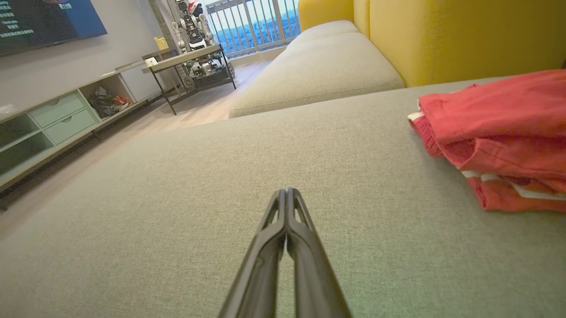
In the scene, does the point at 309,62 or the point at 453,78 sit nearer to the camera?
the point at 453,78

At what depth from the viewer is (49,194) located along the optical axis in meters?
1.394

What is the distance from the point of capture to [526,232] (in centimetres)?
15.6

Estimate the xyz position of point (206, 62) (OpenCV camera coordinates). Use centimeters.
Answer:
(-104.9, -157.1, 295.5)

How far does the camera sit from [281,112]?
1.506 feet

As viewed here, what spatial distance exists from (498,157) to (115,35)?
11.946 feet

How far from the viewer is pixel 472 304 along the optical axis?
138 mm

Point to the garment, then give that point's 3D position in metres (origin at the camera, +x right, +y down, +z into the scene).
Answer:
(499, 133), at (0.156, -0.032, 0.151)

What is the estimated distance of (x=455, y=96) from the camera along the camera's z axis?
0.707 feet

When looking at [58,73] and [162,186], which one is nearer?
[162,186]

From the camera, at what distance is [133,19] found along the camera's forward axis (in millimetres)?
2751

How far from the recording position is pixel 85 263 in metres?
0.254

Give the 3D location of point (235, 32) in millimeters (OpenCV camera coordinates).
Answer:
(-844, -2550, 3787)

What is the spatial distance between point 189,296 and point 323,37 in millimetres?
1690

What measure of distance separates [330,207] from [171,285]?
6.71 inches

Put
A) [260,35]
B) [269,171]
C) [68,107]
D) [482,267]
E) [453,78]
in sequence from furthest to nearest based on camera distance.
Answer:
1. [260,35]
2. [68,107]
3. [453,78]
4. [269,171]
5. [482,267]

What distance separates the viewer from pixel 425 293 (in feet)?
0.491

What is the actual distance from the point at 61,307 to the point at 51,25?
9.716 feet
